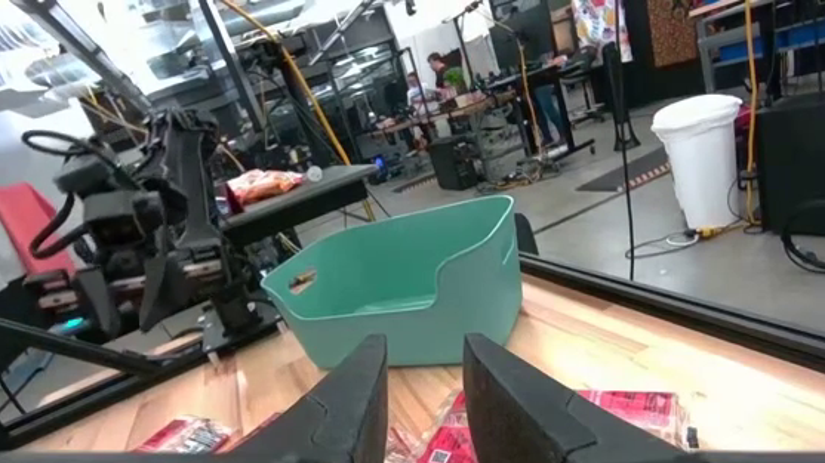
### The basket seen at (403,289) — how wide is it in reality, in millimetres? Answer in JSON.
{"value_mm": 259}

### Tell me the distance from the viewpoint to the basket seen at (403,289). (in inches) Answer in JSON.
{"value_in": 27}

